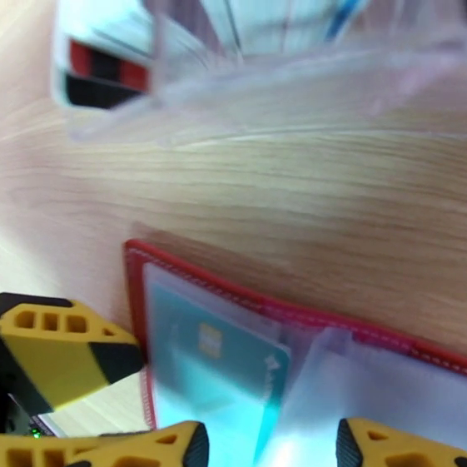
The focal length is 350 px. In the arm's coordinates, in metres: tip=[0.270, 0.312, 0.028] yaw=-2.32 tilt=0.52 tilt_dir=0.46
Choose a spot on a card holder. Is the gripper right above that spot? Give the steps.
Card holder: at (417, 387)
Spot straight below the gripper: (295, 409)
Gap right in the image ≈ 0.034 m
Gap up in the image ≈ 0.016 m
Image right, in the arm's axes = (cos(yaw), sin(yaw)) = (cos(-2.32), sin(-2.32)) = (-0.681, -0.732)
Image up, in the arm's axes = (-sin(yaw), cos(yaw)) = (0.732, -0.681)
Move = gap right × image right + gap up × image up = 0.034 × (-0.681, -0.732) + 0.016 × (0.732, -0.681) = (-0.011, -0.036) m
Target = tip + move = (0.270, 0.312) + (-0.011, -0.036) = (0.259, 0.276) m
Distance to move = √((-0.011)² + (-0.036)²) = 0.038 m
Lined up (within 0.02 m)? 0.038 ≥ 0.02, so no
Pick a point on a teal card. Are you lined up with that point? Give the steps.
Teal card: at (220, 373)
Spot straight below the gripper: (295, 409)
Gap right in the image ≈ -0.028 m
Gap up in the image ≈ 0.004 m
Image right, in the arm's axes = (cos(yaw), sin(yaw)) = (cos(-2.32), sin(-2.32)) = (-0.681, -0.732)
Image up, in the arm's axes = (-sin(yaw), cos(yaw)) = (0.732, -0.681)
Move = gap right × image right + gap up × image up = -0.028 × (-0.681, -0.732) + 0.004 × (0.732, -0.681) = (0.022, 0.018) m
Target = tip + move = (0.270, 0.312) + (0.022, 0.018) = (0.292, 0.330) m
Distance to move = √(0.022² + 0.018²) = 0.028 m
Lined up (within 0.02 m)? 0.028 ≥ 0.02, so no
